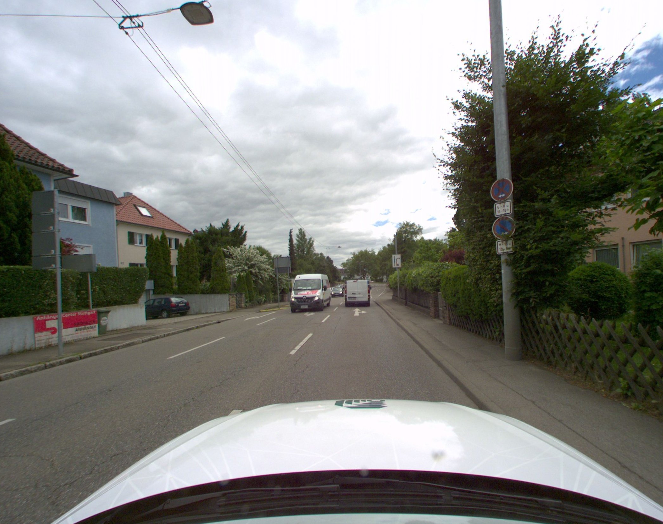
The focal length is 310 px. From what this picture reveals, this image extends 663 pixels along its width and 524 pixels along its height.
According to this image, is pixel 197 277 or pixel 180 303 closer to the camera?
pixel 180 303

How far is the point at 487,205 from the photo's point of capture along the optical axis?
6.09m

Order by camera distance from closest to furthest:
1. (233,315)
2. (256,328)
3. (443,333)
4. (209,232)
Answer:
(443,333) < (256,328) < (233,315) < (209,232)

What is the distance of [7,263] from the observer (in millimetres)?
10259

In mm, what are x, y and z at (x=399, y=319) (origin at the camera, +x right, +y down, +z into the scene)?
(2780, 2265, 11932)

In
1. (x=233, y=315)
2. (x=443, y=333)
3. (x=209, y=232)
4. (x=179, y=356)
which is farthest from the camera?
(x=209, y=232)

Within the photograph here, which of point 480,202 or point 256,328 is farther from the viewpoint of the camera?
point 256,328

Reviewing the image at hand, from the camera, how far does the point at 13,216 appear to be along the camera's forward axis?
9927 millimetres

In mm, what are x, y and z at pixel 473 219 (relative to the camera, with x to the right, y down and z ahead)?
(2817, -818, 5889)

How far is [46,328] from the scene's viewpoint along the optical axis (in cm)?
949

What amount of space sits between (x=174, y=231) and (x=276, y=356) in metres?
33.0

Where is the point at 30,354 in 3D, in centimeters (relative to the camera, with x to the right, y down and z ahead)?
(-751, 234, 830)

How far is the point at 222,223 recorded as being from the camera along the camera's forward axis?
37616 mm

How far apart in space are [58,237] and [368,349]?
8391 mm

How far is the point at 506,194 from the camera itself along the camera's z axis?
17.2 ft

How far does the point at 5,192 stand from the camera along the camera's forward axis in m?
10.1

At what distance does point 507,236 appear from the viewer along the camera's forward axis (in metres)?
5.19

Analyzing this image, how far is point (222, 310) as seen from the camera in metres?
22.0

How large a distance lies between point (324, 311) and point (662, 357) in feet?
53.0

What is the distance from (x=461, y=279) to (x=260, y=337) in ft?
19.4

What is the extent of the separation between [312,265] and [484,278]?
59327mm

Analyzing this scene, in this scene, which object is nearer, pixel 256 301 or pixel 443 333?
pixel 443 333

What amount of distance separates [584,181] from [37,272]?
43.0ft
